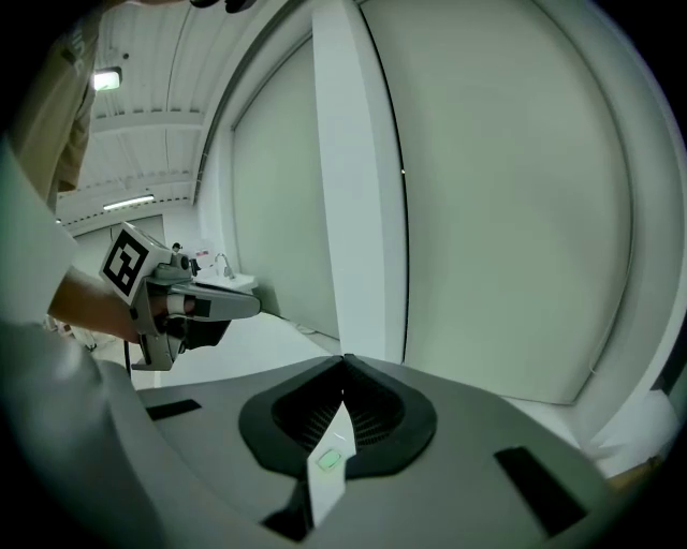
From where this photo was taken, how far away is the surface at 413,262? Answer: About 52.6 cm.
Of the surface at 470,212 and the surface at 259,240, which sits deeper in the scene? Answer: The surface at 259,240.
Has the surface at 305,164 got more than 30 cm of space between it and the camera? Answer: Yes.
what depth is the surface at 301,302 at Answer: About 101.6 cm.
Find out if the surface at 408,180 is farther than 20 cm from the camera Answer: Yes.
Distance from the surface at 413,262 to the surface at 408,180? Answer: About 27.1 cm.
